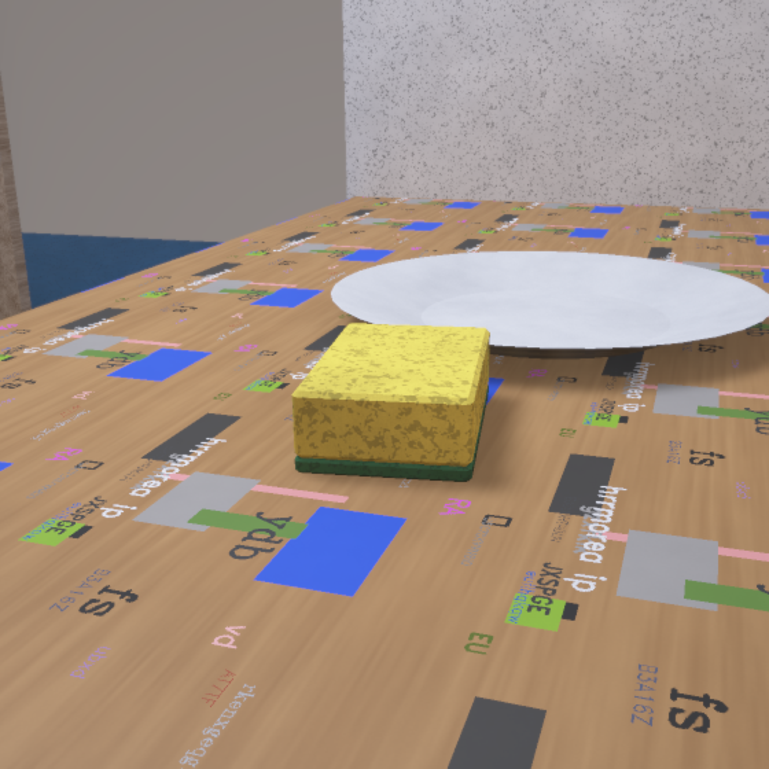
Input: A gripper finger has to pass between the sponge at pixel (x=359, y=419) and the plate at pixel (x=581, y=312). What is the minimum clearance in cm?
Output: 1.3 cm.
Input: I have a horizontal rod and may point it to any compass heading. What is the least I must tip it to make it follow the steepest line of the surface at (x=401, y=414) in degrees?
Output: 90 deg.
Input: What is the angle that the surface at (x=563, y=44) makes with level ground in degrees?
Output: 90 deg.
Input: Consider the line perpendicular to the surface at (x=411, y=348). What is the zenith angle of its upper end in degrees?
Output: 0 deg.
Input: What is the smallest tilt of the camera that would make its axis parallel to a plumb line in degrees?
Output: 72 deg.
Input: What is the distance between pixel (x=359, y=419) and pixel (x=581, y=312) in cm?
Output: 27.8 cm.
